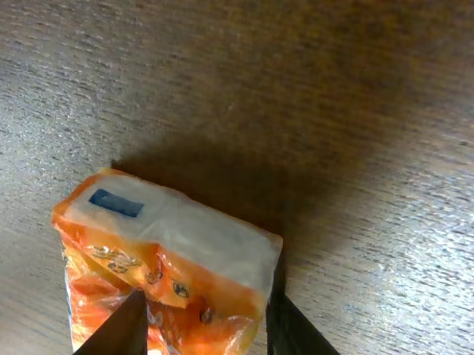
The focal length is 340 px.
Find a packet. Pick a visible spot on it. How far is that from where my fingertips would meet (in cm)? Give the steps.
Where the fingertips would meet: pixel (204, 311), depth: about 9.5 cm
Packet: pixel (152, 243), depth: about 7.9 cm
Forward = object depth - fingertip depth = 7.9 - 9.5 = -1.6 cm
Right of the fingertips: about -1.2 cm
Down from the fingertips: about -2.2 cm
Total distance = sqrt(forward^2 + right^2 + down^2) = sqrt((-1.6)^2 + (-1.2)^2 + (-2.2)^2) = 3.0 cm
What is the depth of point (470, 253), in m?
0.072
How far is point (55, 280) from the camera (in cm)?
13.4
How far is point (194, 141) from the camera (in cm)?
8.0
